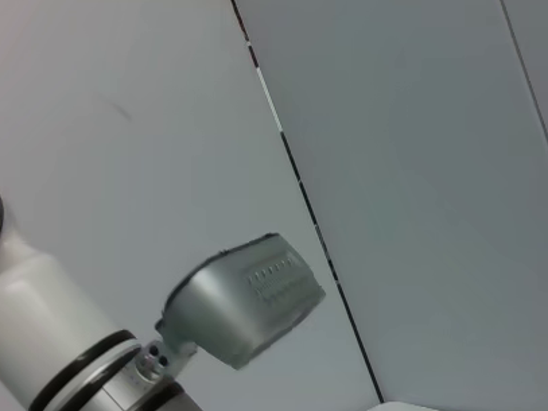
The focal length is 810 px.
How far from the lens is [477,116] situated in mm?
665

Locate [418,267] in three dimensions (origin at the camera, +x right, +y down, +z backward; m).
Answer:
(0.147, 0.063, -0.821)

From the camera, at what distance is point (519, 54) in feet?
1.969

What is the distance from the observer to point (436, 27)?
67.3 cm

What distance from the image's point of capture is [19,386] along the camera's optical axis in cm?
37.9

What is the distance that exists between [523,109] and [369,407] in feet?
1.625

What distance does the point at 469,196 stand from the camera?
709 millimetres

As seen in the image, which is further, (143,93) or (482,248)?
(143,93)

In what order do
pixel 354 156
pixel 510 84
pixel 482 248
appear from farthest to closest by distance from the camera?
1. pixel 354 156
2. pixel 482 248
3. pixel 510 84

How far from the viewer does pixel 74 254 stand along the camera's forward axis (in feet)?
2.901

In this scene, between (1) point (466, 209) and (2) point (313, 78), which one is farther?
(2) point (313, 78)

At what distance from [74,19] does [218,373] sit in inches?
16.40

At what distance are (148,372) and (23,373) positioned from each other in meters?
0.054

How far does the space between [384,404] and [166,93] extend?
0.442 m

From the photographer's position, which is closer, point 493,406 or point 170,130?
point 493,406

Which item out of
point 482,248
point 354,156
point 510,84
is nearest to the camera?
point 510,84

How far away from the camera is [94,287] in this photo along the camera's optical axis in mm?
890

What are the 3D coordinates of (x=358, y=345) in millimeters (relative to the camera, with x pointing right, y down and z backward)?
(103, 172, -988)

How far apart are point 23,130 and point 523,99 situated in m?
0.518

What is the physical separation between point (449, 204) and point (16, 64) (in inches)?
18.47

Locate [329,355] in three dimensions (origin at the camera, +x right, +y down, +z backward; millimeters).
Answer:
(66, 180, -975)

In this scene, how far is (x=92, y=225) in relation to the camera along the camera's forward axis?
891mm

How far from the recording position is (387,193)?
32.46 inches
